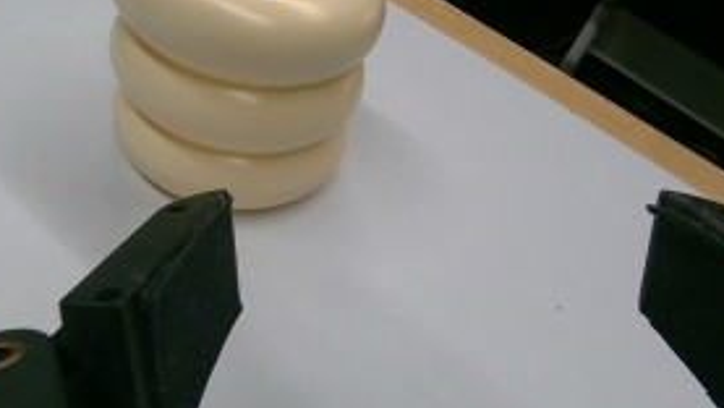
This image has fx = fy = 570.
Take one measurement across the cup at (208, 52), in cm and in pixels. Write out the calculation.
True size ≈ 9.4 cm
Endpoints: (111, 52), (367, 52)
Size in the image = 367 - 111 = 256 px
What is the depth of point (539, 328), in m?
0.253
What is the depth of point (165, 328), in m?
0.071
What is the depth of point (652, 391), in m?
0.248
